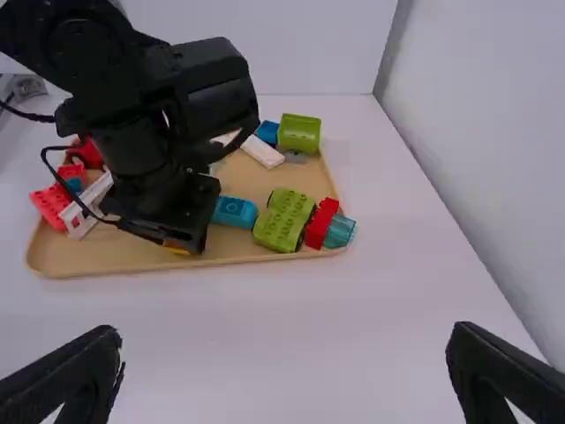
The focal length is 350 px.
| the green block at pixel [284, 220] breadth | 5.9 centimeters. |
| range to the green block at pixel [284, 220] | 43.6 centimeters. |
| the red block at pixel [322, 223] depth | 42.4 centimeters. |
